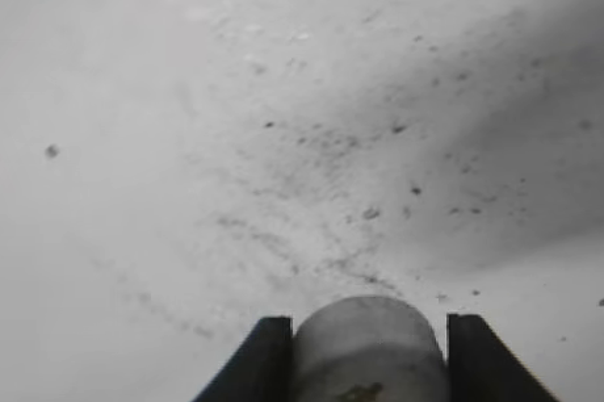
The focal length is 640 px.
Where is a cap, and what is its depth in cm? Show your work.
Pixel: (366, 381)
Opposite edges: (293, 381), (448, 381)
Size in the image = 448 - 293 = 155 px
Real size ≈ 2.6 cm
Depth = focal length * real size / size in the image = 640 * 2.6 / 155 = 10.7 cm
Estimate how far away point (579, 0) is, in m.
0.12
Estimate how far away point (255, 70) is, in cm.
13.9
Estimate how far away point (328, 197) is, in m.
0.15
